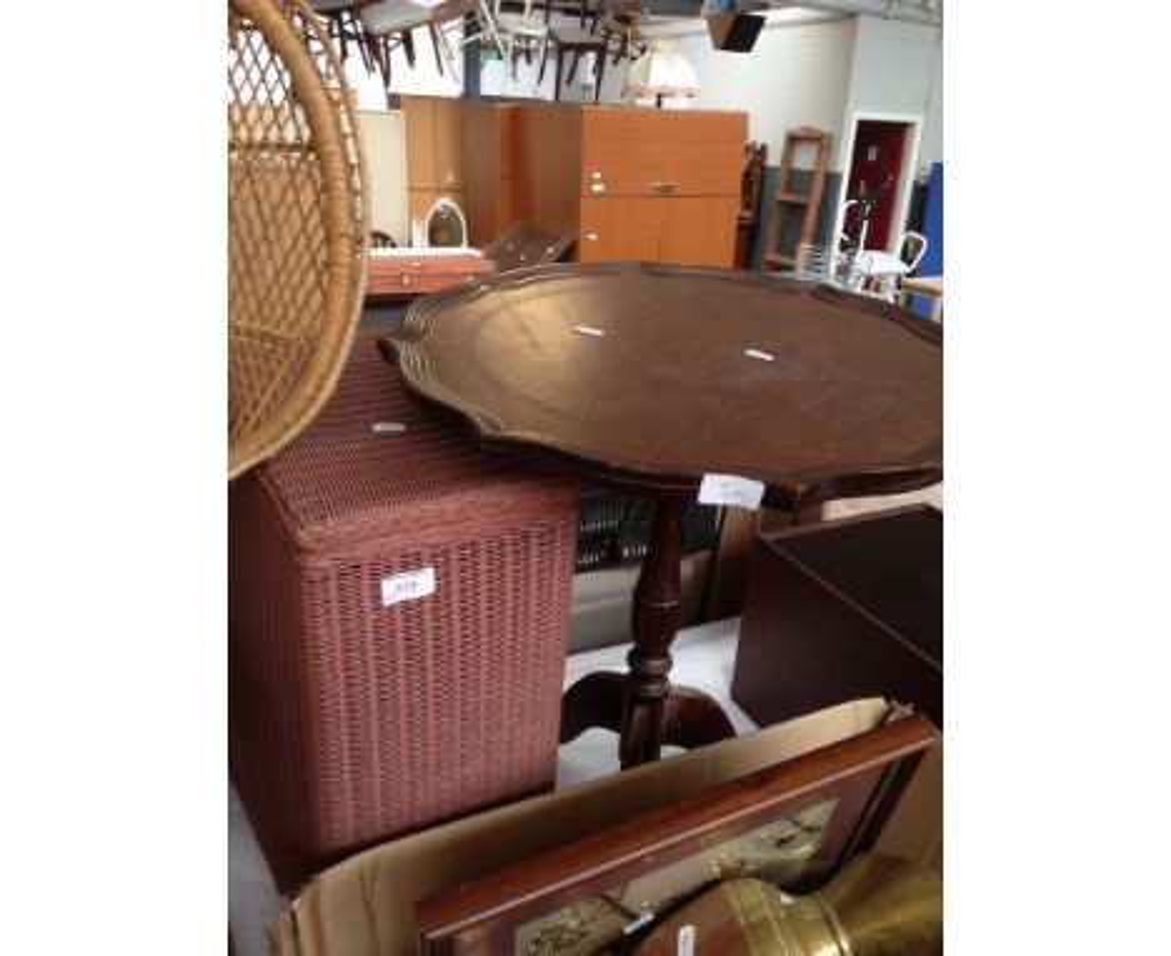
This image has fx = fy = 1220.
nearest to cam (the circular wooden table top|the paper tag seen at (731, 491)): paper tag
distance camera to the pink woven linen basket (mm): 1140
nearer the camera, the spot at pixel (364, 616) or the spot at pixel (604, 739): spot at pixel (364, 616)
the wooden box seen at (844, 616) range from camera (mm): 1468
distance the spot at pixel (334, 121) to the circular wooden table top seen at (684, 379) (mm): 428
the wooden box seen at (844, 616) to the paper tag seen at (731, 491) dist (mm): 514
